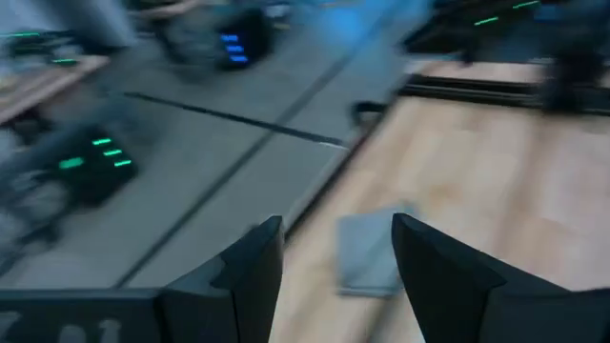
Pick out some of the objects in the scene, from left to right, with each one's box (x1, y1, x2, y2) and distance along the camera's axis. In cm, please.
- black box with lights: [0, 30, 80, 67], 242.3 cm
- black box with lights: [54, 127, 137, 207], 234.1 cm
- black box with lights: [216, 9, 273, 70], 333.8 cm
- gray cloth: [336, 206, 416, 297], 53.0 cm

